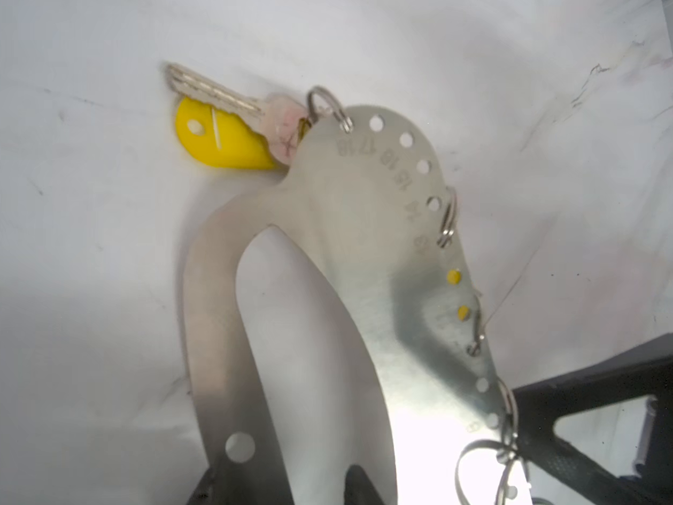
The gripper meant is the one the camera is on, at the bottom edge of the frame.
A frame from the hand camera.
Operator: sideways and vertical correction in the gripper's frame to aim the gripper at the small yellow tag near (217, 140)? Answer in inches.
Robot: left by 0.8 in; up by 2.9 in
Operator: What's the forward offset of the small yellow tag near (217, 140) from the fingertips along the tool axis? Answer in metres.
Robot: approximately 0.057 m
